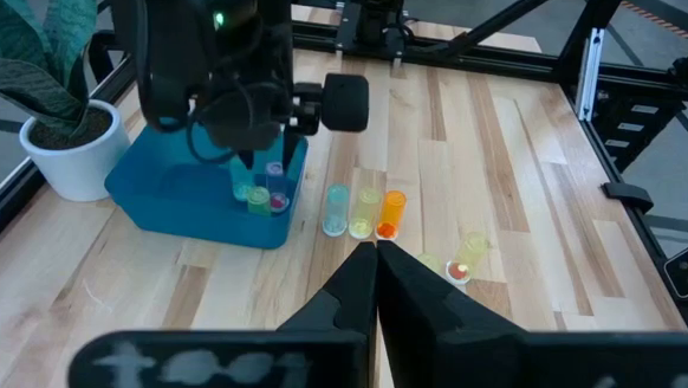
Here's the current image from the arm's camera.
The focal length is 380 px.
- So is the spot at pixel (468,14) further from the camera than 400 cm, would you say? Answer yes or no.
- no
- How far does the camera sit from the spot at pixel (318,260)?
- 40.6 cm
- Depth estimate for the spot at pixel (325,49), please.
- 70.5 cm
